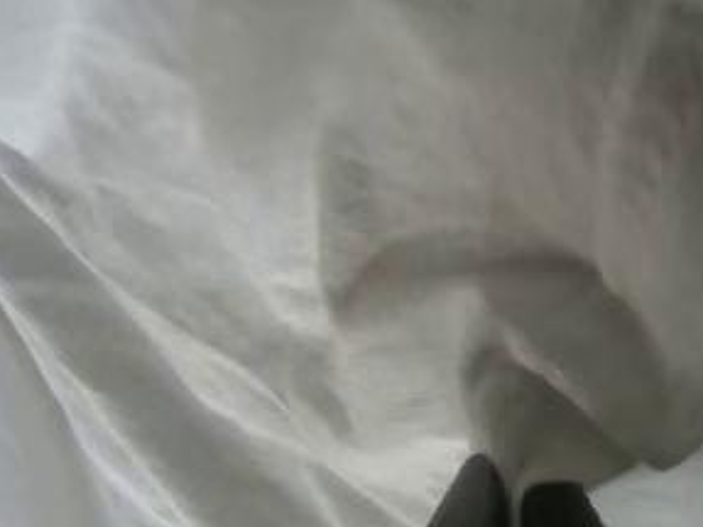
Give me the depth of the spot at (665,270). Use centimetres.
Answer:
7.6 centimetres
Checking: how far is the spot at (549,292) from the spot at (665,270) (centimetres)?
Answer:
1.6 centimetres
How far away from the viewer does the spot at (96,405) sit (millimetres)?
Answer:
192 millimetres
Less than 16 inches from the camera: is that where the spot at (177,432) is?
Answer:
Yes
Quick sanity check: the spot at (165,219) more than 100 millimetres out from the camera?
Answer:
Yes
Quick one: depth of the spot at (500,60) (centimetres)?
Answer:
8.0 centimetres
